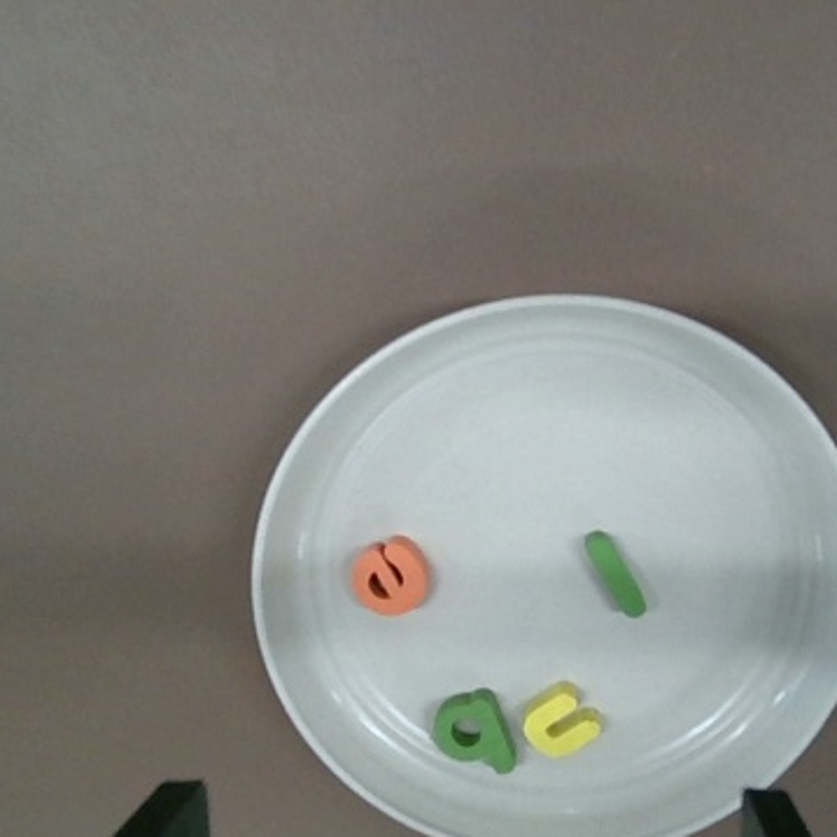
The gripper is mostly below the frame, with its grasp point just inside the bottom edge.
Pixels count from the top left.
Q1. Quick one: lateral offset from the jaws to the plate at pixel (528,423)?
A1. 0.8 cm right

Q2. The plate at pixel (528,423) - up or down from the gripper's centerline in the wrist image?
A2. Up

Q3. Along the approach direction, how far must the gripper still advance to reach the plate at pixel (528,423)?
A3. 13.9 cm

